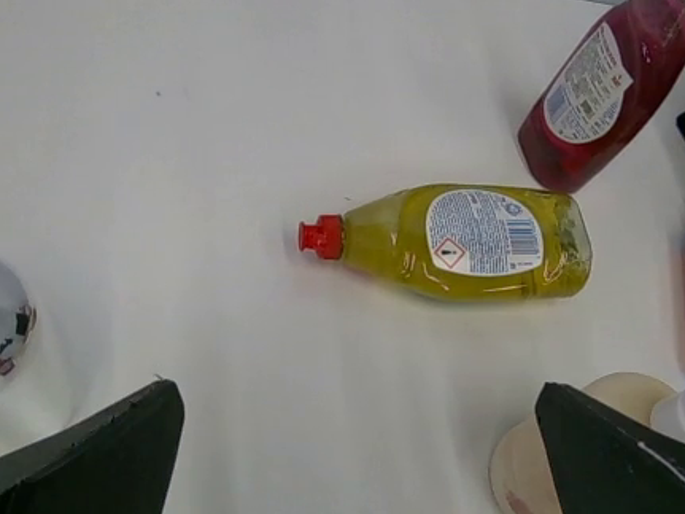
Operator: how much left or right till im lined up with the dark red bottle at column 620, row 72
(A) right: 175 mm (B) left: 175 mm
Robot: A
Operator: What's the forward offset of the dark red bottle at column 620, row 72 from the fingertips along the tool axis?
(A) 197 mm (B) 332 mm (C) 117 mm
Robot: B
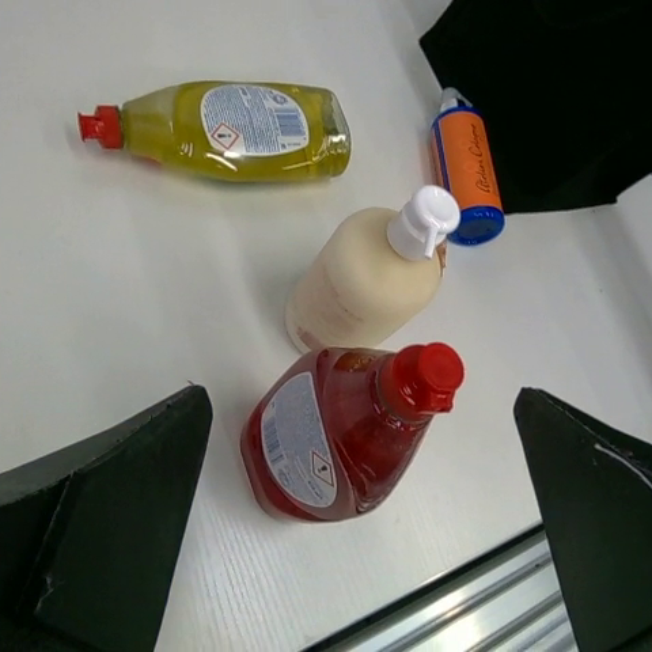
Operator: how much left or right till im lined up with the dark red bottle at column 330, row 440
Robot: Left: 18 mm.
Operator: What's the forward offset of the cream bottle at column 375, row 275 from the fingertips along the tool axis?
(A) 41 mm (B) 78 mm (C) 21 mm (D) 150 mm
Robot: D
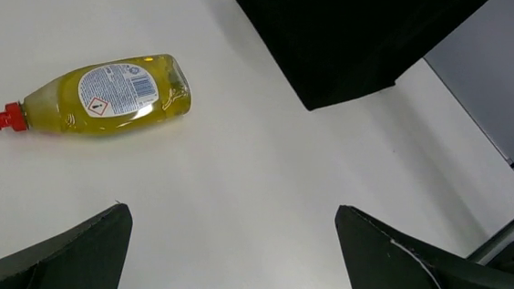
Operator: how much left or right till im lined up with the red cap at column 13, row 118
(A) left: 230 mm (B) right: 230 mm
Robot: A
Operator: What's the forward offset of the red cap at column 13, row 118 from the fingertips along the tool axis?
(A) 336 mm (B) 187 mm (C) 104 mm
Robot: B
